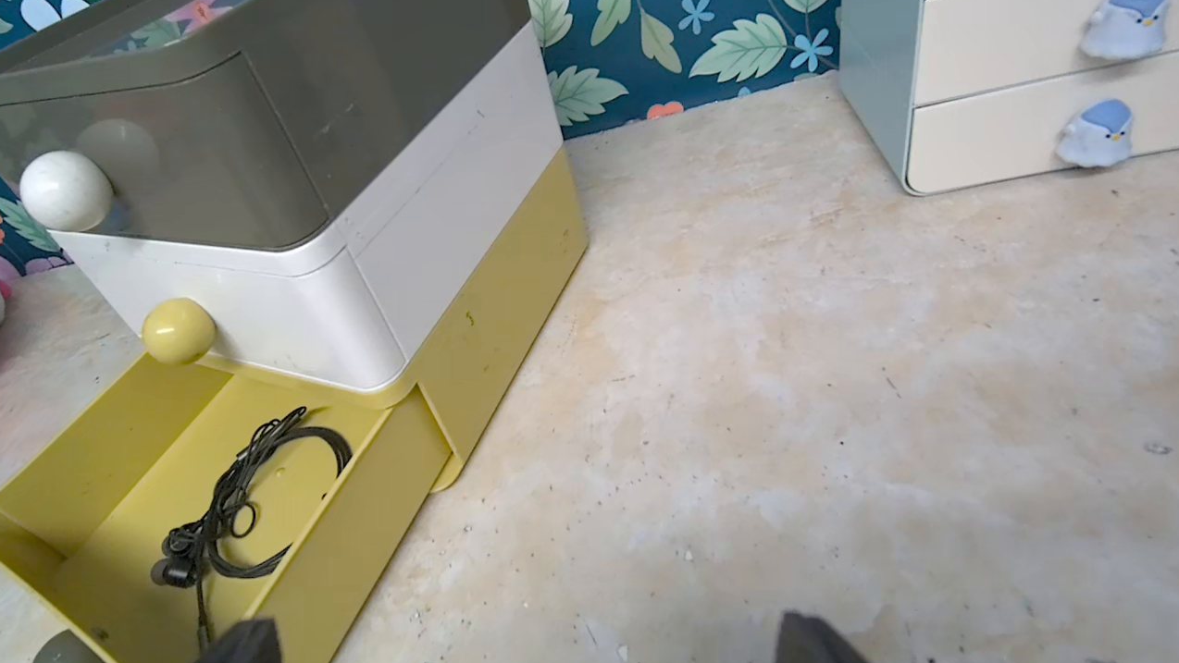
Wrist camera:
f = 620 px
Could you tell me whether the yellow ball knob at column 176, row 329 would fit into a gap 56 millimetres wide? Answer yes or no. Yes.
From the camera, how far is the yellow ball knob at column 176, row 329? About 27.3 centimetres.
